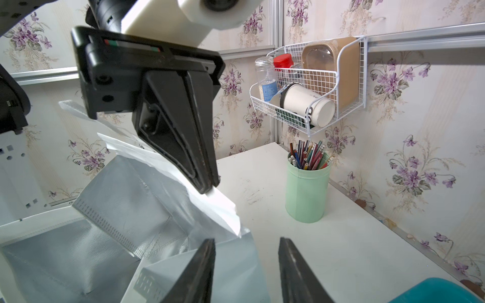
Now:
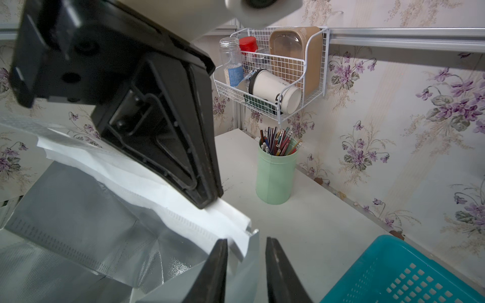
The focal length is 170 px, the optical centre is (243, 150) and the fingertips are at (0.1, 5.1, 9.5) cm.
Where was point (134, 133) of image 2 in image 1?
[156, 133]
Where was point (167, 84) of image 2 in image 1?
[163, 95]
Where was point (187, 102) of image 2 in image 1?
[182, 107]
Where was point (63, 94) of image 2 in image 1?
[108, 109]
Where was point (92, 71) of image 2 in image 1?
[118, 91]
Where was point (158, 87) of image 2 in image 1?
[157, 98]
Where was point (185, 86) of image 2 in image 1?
[181, 92]
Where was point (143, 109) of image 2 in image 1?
[157, 114]
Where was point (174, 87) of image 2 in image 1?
[170, 96]
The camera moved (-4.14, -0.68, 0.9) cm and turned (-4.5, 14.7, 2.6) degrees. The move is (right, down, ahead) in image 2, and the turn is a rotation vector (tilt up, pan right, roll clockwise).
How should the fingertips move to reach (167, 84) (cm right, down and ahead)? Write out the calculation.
Match in image 1: (163, 95)
Lens distortion: small
Corrected for the turn = (163, 95) rotated by (4.5, -14.7, -2.6) degrees = (93, 74)
Shift in x = 93 - 167 = -74 px
Pixels from centre = 93 - 243 = -150 px
Depth = (focal length * move right - pixels from centre * move ahead) / shift = (170 * (-4.14) - (-150) * 0.9) / (-74) = (-703.8 - (-135)) / (-74) = -568.8 / (-74) = 7.7 cm
Right of the camera ~ -3.5 cm
Down from the camera ~ -2.8 cm
Offset = (right, down, depth) - fingertips = (-3.5, -2.8, 7.7) - (0.1, 5.1, 9.5) = (-3.6, -7.9, -1.8) cm
Between the fingers? no
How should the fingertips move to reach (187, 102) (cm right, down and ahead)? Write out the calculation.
Match in image 1: (182, 107)
Lens distortion: small
Corrected for the turn = (182, 107) rotated by (4.5, -14.7, -2.6) degrees = (121, 89)
Shift in x = 121 - 187 = -66 px
Pixels from centre = 121 - 243 = -122 px
Depth = (focal length * move right - pixels from centre * move ahead) / shift = (170 * (-4.14) - (-122) * 0.9) / (-66) = (-703.8 - (-109.8)) / (-66) = -594 / (-66) = 9.0 cm
Right of the camera = (x - centre x) * depth / focal length = (187 - 243) * 9.0 / 170 = -3.0 cm
Down from the camera = (y - centre y) * depth / focal length = (102 - 150) * 9.0 / 170 = -2.5 cm
Offset = (right, down, depth) - fingertips = (-3.0, -2.5, 9.0) - (0.1, 5.1, 9.5) = (-3.1, -7.6, -0.5) cm
Between the fingers? no
